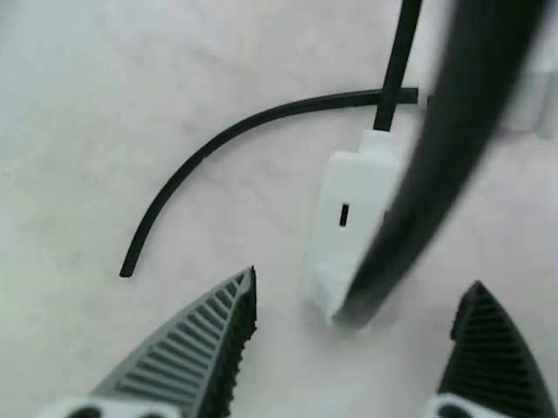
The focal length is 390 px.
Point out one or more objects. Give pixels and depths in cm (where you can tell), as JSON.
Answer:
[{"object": "thick black cable", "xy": [436, 166]}, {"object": "white socket block", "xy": [340, 183], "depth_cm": 11.5}, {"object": "thin black wire", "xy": [288, 109]}]

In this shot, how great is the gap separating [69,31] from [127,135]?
0.04 m

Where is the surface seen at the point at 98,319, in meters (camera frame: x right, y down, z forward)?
(-0.072, 0.044, 0.157)

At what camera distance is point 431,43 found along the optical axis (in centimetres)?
12.3

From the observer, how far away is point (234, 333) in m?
0.10

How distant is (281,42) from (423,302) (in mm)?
100

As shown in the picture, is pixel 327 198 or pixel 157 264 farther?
pixel 157 264

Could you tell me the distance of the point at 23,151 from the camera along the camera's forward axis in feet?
0.49

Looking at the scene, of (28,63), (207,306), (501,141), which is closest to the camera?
(207,306)

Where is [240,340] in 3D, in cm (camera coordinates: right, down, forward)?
(-1.0, 3.5, 10.4)

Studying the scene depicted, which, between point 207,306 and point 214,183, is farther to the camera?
point 214,183

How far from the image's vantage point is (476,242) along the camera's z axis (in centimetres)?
13.0

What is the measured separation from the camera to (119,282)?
0.15 metres

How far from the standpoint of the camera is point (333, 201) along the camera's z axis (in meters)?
0.12

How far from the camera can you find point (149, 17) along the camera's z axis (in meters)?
0.14

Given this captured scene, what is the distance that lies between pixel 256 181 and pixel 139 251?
0.05 metres

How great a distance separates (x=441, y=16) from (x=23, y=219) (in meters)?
0.17

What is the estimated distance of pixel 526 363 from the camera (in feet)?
0.28
